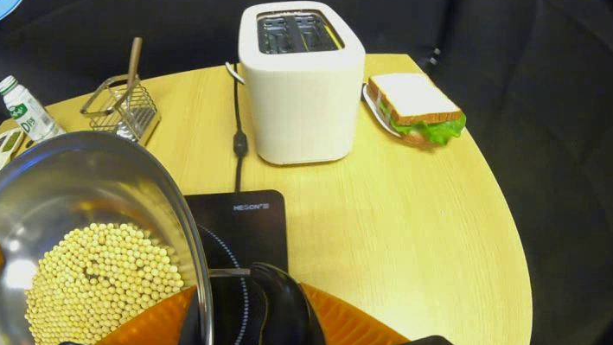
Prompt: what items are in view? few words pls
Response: Toaster, sandwich, cooktop, bowl of yellow beans, wire basket, bottle, table

Prompt: Estimate how far the black induction cooktop @ [245, 222] lies from point [86, 84] in the physical scene.
Response: About 723 millimetres

Prompt: What's the camera's distance to point [70, 115]?
Response: About 458 millimetres

Prompt: Which has the larger distance to the camera, point [258, 171] or the black induction cooktop @ [245, 222]?
Response: Point [258, 171]

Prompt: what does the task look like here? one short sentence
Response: The gripper seems to be moving or pouring a metal bowl of round yellow beans over the table.

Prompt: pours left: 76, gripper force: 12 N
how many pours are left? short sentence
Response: There are 76 pours left.

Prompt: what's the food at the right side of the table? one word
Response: Sandwich

